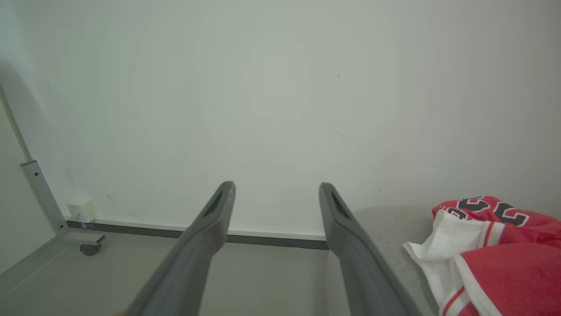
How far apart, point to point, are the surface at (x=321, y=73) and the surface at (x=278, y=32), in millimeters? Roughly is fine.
Approximately 151 mm
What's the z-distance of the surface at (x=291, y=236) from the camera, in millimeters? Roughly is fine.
Approximately 791 mm
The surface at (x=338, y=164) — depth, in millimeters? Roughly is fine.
Approximately 663 mm
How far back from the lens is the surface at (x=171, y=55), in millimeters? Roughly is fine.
Approximately 603 mm
